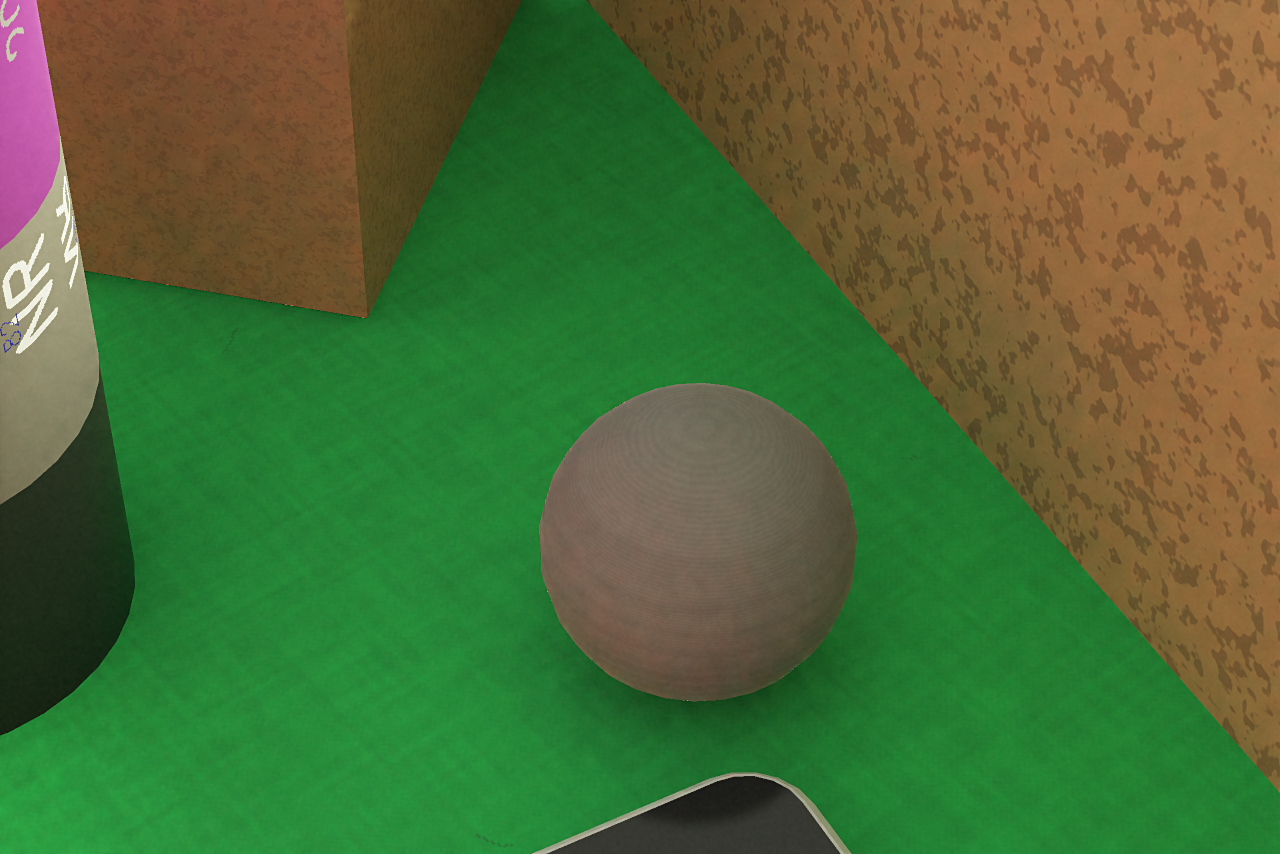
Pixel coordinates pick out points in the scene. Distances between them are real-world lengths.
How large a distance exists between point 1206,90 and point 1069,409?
0.065 meters

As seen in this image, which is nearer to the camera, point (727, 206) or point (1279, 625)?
point (1279, 625)

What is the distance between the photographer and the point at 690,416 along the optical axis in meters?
0.323

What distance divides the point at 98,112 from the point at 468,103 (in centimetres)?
7.8

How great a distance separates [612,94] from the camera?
447 mm

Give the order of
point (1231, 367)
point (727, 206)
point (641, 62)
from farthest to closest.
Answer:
point (641, 62) > point (727, 206) > point (1231, 367)

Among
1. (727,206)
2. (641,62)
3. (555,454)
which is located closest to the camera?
(555,454)

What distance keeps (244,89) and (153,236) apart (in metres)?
0.037

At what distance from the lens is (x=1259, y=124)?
0.293m

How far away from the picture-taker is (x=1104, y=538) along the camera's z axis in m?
0.355

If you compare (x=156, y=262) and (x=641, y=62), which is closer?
(x=156, y=262)

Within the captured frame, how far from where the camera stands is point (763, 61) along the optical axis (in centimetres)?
40.8

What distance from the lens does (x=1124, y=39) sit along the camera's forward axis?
31.3 cm

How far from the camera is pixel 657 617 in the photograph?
1.041ft

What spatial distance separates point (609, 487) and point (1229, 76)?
0.092 m

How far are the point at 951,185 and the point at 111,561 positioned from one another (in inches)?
5.19

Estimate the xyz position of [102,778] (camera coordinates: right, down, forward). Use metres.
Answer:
(-0.072, 0.047, 0.332)

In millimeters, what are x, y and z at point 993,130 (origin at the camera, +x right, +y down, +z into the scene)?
(49, -42, 348)

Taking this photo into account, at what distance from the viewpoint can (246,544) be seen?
0.364 m

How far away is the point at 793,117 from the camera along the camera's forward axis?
40.5 cm

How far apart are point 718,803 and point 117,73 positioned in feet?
0.484

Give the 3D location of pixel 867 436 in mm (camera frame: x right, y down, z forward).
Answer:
(35, 1, 383)

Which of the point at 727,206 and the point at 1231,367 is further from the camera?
the point at 727,206
